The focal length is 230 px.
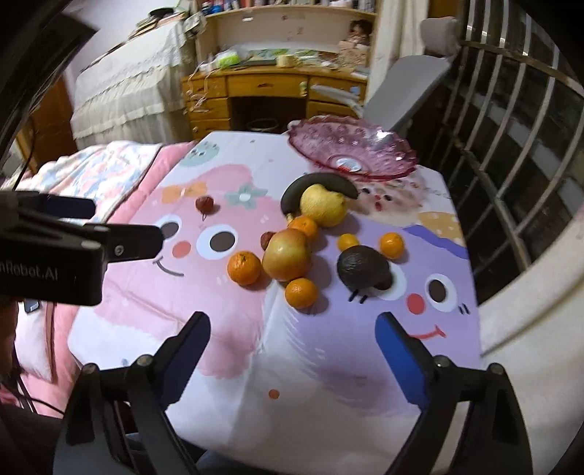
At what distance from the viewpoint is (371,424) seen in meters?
0.192

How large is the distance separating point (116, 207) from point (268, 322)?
68.3 cm

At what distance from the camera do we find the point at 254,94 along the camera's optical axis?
3.497 feet

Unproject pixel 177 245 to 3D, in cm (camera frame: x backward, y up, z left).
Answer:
(-33.1, 1.0, 18.9)

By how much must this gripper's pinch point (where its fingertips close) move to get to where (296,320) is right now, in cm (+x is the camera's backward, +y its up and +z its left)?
(-14.0, -4.8, -0.4)

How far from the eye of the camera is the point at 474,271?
42.9 centimetres

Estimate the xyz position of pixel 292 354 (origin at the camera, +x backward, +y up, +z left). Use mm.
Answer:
(-245, -120, 1)

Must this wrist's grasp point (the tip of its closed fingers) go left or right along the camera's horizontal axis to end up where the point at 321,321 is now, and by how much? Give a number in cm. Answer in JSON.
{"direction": "right", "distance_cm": 3.4}

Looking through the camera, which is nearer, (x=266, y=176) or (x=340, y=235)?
(x=340, y=235)

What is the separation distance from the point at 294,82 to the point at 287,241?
1.168 metres

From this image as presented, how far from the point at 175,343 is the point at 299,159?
464mm

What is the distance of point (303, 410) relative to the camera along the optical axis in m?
0.205

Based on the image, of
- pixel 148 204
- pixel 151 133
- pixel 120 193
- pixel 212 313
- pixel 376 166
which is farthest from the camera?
pixel 151 133

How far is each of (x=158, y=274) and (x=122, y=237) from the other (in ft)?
0.795

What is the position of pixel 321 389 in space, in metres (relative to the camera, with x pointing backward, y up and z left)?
(-0.220, -0.157, -0.033)

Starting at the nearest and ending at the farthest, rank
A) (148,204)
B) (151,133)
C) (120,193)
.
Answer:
(148,204), (120,193), (151,133)

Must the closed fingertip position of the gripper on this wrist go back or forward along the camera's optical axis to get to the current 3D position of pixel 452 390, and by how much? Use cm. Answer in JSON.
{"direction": "back", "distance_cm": 7.7}

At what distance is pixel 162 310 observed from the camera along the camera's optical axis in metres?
0.267

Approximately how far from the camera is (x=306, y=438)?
185 millimetres

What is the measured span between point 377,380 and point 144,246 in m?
0.271

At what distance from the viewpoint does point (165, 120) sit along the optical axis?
1.160 metres

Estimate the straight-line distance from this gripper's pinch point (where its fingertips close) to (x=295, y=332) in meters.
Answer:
0.144

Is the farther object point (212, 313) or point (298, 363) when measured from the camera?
point (212, 313)

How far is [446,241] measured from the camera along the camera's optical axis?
34.8 centimetres

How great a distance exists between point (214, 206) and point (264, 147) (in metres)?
0.222

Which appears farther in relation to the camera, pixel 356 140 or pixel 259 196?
pixel 356 140

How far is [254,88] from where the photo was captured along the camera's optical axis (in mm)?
1038
